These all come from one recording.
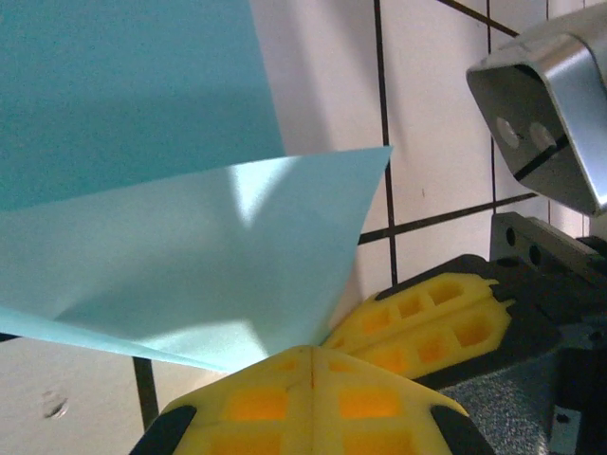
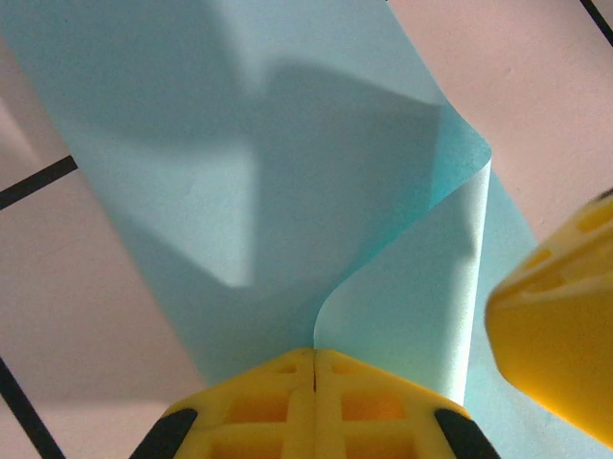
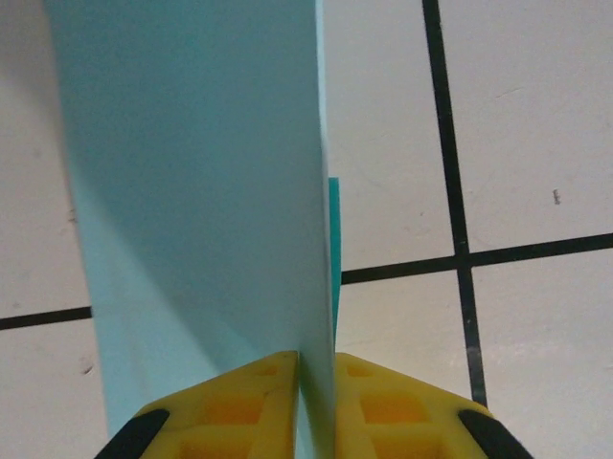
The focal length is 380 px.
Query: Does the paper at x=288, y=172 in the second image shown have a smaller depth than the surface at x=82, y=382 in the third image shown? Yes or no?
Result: Yes
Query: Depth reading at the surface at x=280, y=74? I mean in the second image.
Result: Approx. 104 millimetres
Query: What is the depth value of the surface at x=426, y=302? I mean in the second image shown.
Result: Approx. 101 millimetres
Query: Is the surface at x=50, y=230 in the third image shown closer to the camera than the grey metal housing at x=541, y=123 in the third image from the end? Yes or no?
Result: No
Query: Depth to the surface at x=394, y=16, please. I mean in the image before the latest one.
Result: Approx. 112 millimetres
